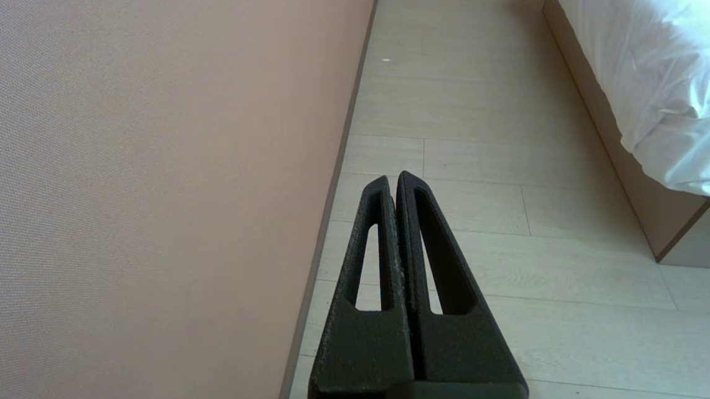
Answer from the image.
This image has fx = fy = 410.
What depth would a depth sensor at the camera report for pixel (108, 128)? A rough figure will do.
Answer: 0.29 m
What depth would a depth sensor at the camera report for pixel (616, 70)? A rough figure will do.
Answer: 0.93 m
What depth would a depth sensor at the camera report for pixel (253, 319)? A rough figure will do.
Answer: 0.62 m
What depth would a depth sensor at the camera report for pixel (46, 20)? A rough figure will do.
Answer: 0.23 m
